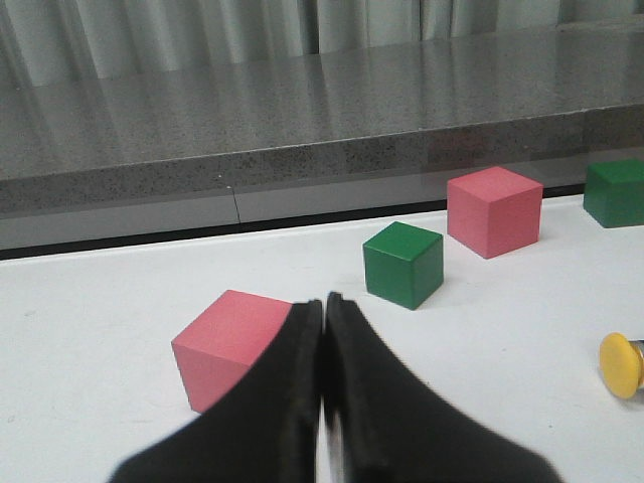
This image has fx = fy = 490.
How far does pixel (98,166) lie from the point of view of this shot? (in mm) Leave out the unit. 524
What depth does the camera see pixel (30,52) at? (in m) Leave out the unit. 1.094
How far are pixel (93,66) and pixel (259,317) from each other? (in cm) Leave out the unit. 103.9
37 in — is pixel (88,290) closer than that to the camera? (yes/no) yes
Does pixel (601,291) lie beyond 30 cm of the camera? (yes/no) yes
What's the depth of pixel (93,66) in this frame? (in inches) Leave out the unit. 44.9
